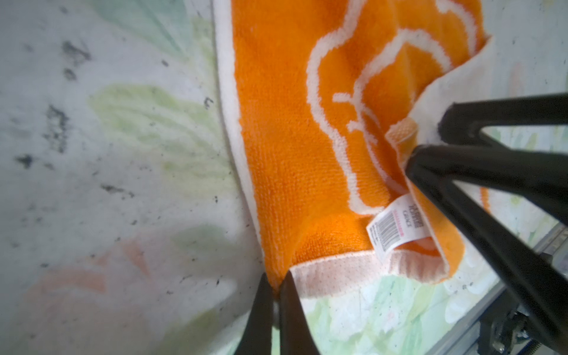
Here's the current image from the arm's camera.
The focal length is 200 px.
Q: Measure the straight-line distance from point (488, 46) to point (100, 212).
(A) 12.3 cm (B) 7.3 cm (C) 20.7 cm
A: C
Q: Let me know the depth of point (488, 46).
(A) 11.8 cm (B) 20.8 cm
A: A
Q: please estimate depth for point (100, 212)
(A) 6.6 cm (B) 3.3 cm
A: A
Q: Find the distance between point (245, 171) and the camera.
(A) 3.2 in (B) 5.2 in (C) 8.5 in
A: A
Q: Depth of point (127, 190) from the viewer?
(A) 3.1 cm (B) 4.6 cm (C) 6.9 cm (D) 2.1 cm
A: C
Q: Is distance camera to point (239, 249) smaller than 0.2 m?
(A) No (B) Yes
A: B
